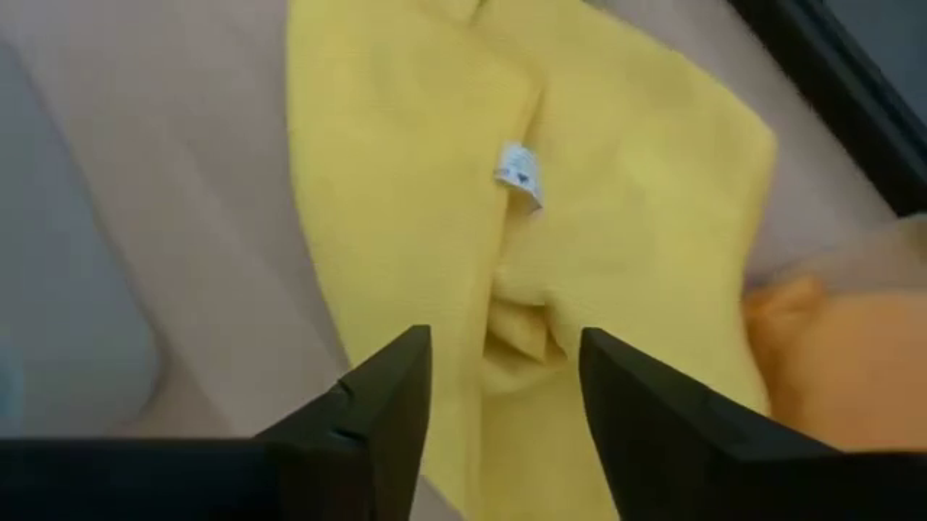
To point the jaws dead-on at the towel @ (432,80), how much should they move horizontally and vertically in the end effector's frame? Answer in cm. The gripper should go 2.4 cm to the left and 5.8 cm up.
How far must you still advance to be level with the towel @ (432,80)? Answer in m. It's 0.099 m.
